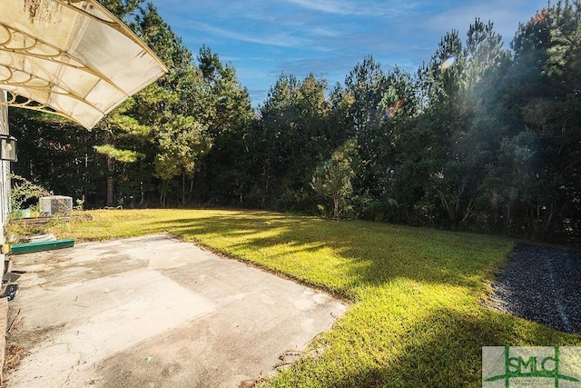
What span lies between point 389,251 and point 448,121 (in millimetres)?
6345

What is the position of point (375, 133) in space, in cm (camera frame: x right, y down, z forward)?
(443, -317, 1398)

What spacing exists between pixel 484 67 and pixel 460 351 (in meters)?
10.2

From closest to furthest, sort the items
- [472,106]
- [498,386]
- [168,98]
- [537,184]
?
[498,386]
[537,184]
[472,106]
[168,98]

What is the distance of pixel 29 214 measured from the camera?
8305mm

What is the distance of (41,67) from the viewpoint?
316 cm

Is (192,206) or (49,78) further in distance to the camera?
(192,206)

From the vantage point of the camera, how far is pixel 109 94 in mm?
3596

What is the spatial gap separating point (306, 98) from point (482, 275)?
46.0 feet

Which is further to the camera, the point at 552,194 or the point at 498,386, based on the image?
the point at 552,194

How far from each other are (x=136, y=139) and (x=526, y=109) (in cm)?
1606

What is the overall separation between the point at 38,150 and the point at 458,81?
1856 cm

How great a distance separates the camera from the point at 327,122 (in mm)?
15125

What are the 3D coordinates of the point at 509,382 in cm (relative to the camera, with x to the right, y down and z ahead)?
(166, 142, 203)

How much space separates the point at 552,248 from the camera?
6957 mm

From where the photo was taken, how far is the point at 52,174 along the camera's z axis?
13.6 m

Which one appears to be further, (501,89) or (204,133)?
(204,133)

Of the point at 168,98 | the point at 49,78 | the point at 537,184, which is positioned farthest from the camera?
the point at 168,98

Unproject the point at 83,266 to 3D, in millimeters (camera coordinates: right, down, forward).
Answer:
(-3263, 1142, 4215)

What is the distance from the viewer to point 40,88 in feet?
10.6

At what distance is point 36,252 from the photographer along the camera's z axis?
4914 mm

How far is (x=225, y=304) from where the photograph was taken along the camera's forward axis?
3109mm

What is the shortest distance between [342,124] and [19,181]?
1560 cm
